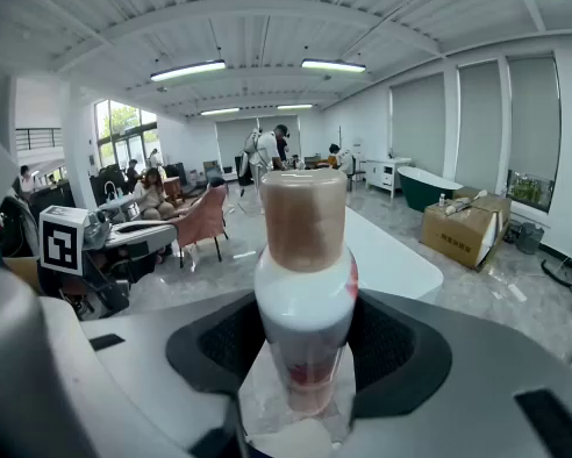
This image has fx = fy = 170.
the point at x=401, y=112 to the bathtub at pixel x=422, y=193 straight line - 7.0 feet
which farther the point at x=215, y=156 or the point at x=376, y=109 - The point at x=215, y=156
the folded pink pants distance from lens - No folded pink pants in view
